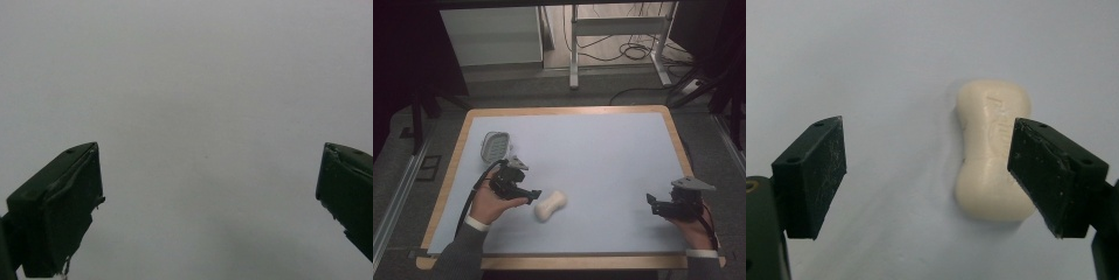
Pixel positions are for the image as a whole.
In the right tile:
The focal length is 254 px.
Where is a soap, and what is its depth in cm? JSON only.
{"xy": [988, 145], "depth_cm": 15.5}
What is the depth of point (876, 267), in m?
0.157
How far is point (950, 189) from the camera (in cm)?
17.5
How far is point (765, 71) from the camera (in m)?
0.192
